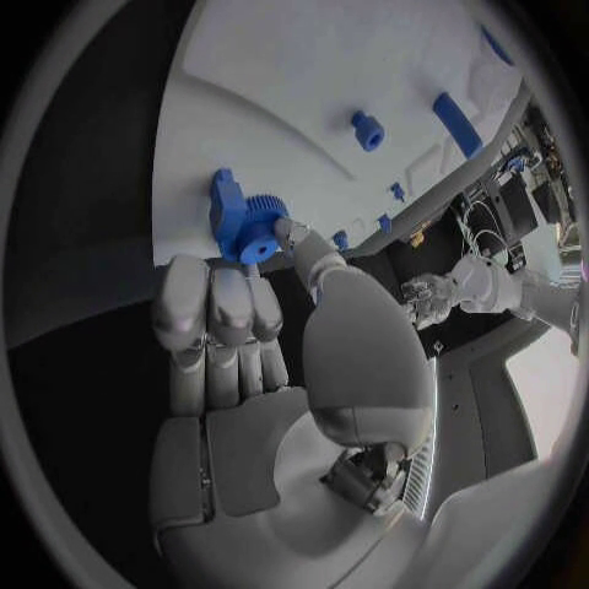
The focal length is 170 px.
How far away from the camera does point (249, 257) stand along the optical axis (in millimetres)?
128

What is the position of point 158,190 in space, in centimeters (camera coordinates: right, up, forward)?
(-6.8, 4.3, 6.3)

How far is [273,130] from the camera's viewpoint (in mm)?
68

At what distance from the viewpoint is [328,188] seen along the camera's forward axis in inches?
5.17

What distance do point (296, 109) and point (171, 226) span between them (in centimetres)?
9.1

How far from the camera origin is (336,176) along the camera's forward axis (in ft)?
0.392

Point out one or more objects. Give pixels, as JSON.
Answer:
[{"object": "blue gear", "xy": [244, 220]}]

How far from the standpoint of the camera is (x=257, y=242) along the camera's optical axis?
0.387 feet

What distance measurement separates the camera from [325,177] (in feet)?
0.383

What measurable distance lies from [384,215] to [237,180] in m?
0.268

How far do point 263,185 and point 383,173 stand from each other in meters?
0.126

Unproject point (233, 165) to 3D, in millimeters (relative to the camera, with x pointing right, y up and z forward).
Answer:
(-30, 56, 76)

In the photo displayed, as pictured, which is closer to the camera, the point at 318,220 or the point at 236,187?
the point at 236,187

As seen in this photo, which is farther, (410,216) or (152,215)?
(410,216)

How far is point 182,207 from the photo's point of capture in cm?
8.2

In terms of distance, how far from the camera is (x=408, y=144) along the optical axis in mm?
102

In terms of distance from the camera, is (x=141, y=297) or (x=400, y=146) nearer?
(x=400, y=146)

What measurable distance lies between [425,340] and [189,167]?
342.0 cm
